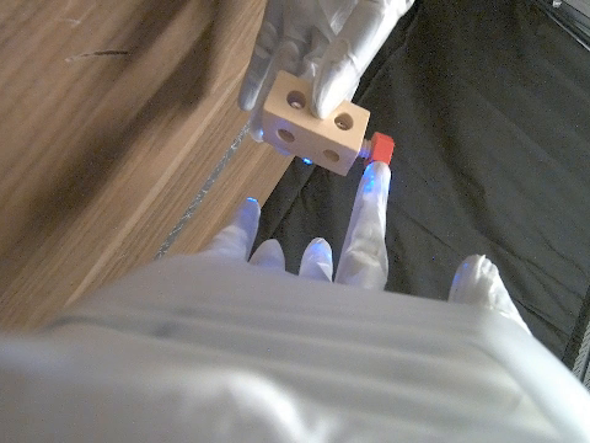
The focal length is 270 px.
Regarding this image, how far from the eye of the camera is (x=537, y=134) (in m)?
0.668

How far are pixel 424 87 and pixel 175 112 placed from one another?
26.21 inches

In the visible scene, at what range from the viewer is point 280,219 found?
632 millimetres

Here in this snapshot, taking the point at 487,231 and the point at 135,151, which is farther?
the point at 487,231

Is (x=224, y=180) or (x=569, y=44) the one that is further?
(x=569, y=44)

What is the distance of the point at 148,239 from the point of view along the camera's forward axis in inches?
12.97

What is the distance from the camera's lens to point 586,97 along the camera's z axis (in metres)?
0.692

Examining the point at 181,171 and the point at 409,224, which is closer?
the point at 181,171

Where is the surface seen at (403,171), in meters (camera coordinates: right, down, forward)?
(0.274, -0.115, 0.653)

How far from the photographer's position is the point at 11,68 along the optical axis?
0.528ft

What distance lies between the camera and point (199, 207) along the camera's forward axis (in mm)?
394

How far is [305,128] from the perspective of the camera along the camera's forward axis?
0.162 m

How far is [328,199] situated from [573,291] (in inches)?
26.17

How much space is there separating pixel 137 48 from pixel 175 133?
0.079m

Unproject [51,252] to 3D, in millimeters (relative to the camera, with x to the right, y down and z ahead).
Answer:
(-180, 22, 235)

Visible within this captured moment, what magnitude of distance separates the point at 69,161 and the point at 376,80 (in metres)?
0.688

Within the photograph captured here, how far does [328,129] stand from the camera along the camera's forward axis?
0.158 meters

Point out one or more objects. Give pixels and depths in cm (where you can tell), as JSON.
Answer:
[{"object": "red-headed screw", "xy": [381, 149]}, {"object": "block", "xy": [315, 123], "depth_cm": 16.1}]
